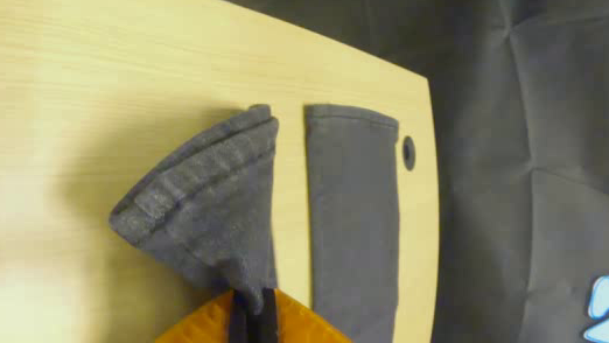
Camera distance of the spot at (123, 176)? 23.0 centimeters
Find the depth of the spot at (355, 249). 50.4 centimeters
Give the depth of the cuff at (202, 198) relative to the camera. 17.3 centimeters
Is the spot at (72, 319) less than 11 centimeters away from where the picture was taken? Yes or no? No
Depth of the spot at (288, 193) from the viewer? 38.8 centimeters
